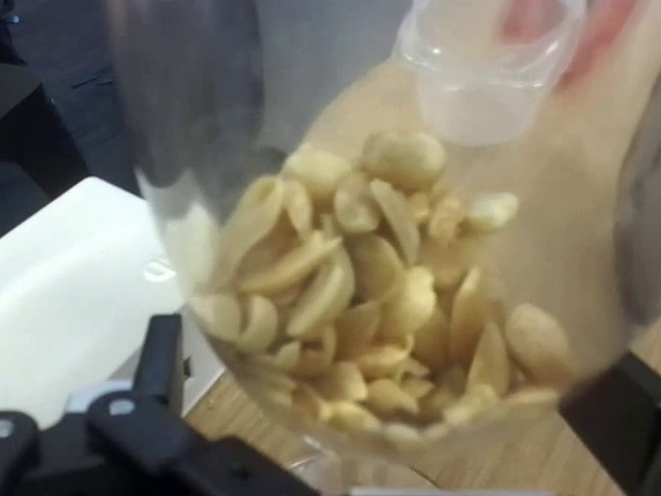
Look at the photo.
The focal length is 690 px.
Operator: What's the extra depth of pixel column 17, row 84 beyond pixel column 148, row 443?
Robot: 26.5 centimeters more distance.
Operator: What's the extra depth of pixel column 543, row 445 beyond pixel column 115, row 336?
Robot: 5.6 centimeters more distance.
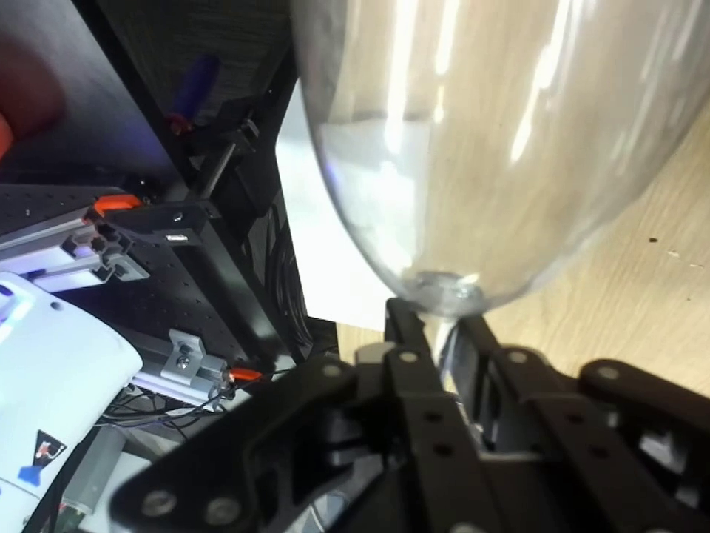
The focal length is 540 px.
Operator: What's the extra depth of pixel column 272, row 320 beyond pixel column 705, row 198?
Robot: 19.7 centimeters more distance.
